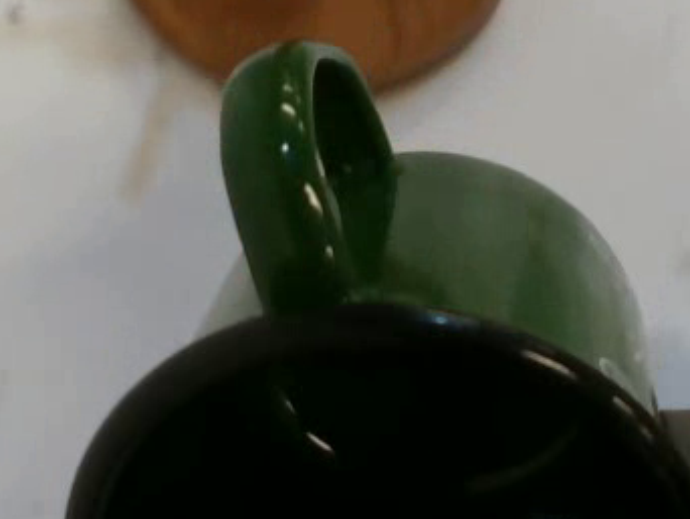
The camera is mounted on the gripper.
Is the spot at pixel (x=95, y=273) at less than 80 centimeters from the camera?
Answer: yep
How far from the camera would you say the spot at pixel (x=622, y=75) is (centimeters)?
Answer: About 41.2 centimeters from the camera.
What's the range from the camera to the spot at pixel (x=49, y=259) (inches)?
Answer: Approximately 16.9 inches.
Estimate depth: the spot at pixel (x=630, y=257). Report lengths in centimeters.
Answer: Roughly 38.4 centimeters.
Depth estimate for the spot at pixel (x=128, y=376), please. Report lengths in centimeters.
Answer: I'd say 40.5 centimeters.
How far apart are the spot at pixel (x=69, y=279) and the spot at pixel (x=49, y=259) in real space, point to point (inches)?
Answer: About 0.5 inches, straight-line.
